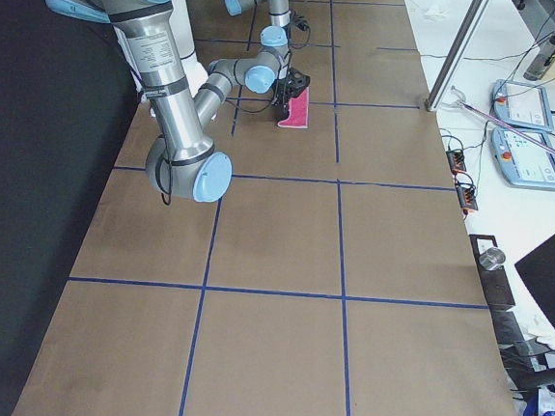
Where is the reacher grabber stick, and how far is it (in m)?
(461, 102), 1.595 m
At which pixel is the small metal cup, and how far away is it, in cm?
(491, 259), 107.9 cm
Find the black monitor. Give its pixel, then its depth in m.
(550, 273), 0.890 m
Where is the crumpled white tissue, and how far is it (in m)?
(433, 13), 2.038 m
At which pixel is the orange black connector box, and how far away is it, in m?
(456, 158), 1.374 m
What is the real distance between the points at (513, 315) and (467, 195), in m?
0.418
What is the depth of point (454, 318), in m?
0.972
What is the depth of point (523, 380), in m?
0.958
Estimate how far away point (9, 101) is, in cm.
85.1
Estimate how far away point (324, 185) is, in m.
1.228
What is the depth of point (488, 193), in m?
1.337
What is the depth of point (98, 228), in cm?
112.8
